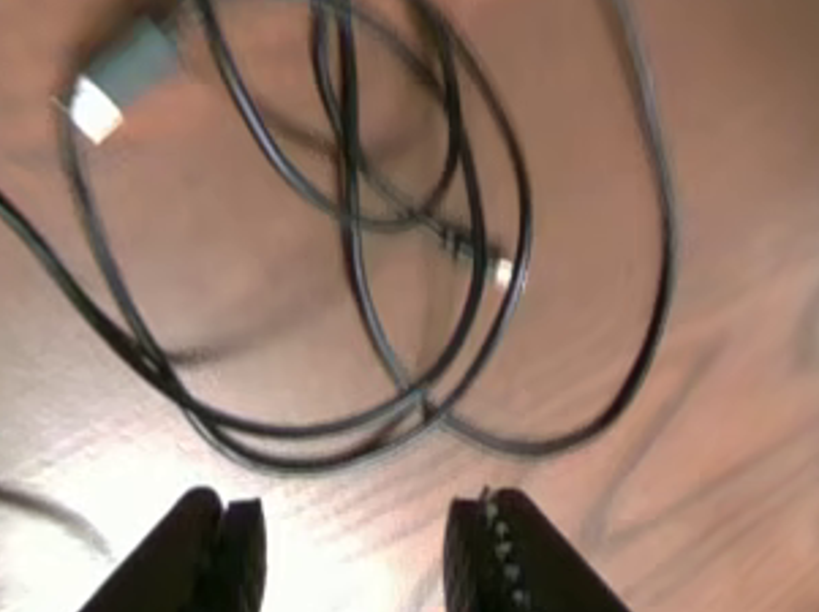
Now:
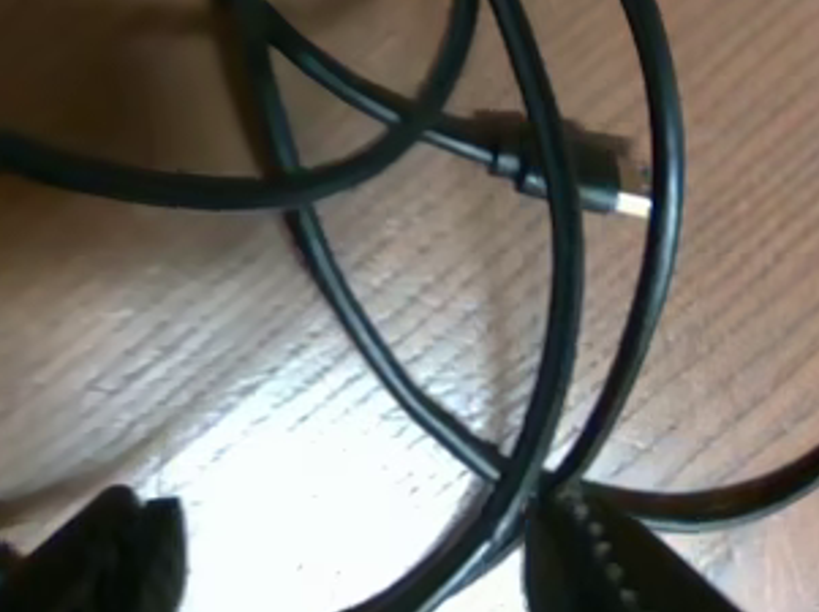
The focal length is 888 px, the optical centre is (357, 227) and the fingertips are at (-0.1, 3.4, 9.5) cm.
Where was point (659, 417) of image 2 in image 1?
[496, 395]
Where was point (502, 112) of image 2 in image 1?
[450, 222]
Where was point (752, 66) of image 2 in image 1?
[563, 234]
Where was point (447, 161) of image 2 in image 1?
[421, 242]
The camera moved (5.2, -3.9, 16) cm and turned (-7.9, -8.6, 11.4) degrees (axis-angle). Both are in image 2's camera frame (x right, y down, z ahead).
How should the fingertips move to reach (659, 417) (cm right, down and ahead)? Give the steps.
In image 1: (496, 395)
Lens distortion: small
Without the rotation = (496, 395) rotated by (7.9, 8.6, -11.4) degrees = (653, 230)
Shift in y = 230 - 417 = -187 px
Pixels from centre = 230 - 227 = 3 px
Depth = (focal length × move down - pixels from centre × move ahead) / shift = (888 × (-3.9) - 3 × 16) / (-187) = (-3463.2 - 48) / (-187) = -3511.2 / (-187) = 18.8 cm
Right of the camera = (x - centre x) × depth / focal length = (659 - 357) × 18.8 / 888 = 6.4 cm
Down from the camera = (y - centre y) × depth / focal length = (417 - 227) × 18.8 / 888 = 4.0 cm
Offset = (right, down, depth) - fingertips = (6.4, 4.0, 18.8) - (-0.1, 3.4, 9.5) = (6.5, 0.6, 9.3) cm
Between the fingers? no
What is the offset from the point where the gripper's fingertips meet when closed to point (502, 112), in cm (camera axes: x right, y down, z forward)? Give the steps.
In image 1: (450, 222)
Lens distortion: small
Without the rotation = (450, 222) rotated by (7.9, 8.6, -11.4) degrees = (574, 65)
Shift in x = 574 - 502 = 72 px
Pixels from centre = 574 - 357 = 217 px
Depth = (focal length × move right - pixels from centre × move ahead) / shift = (888 × 5.2 - 217 × 16) / 72 = (4617.6 - 3472) / 72 = 1145.6 / 72 = 15.9 cm
Right of the camera = (x - centre x) × depth / focal length = (502 - 357) × 15.9 / 888 = 2.6 cm
Down from the camera = (y - centre y) × depth / focal length = (112 - 227) × 15.9 / 888 = -2.1 cm
Offset = (right, down, depth) - fingertips = (2.6, -2.1, 15.9) - (-0.1, 3.4, 9.5) = (2.7, -5.5, 6.4) cm
Between the fingers? no
